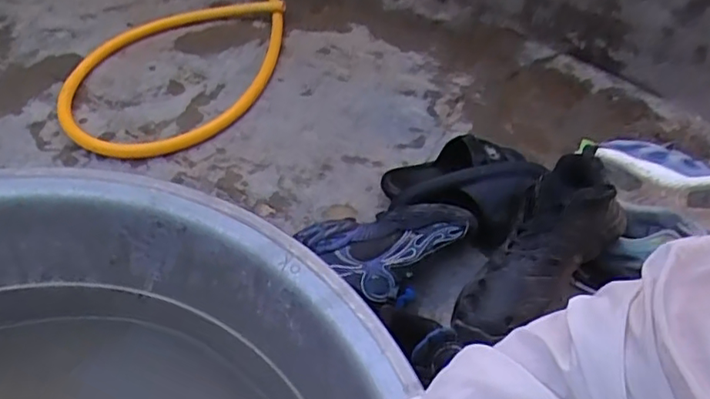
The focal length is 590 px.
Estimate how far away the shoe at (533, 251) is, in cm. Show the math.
Opposite edges: (603, 165), (460, 343)
True size across the line of sight: about 25.2 cm
Size in the image = sqrt((603 - 460)^2 + (343 - 165)^2) = 228 px
Depth = focal length * true size / size in the image = 590 * 25.2 / 228 = 65.2 cm
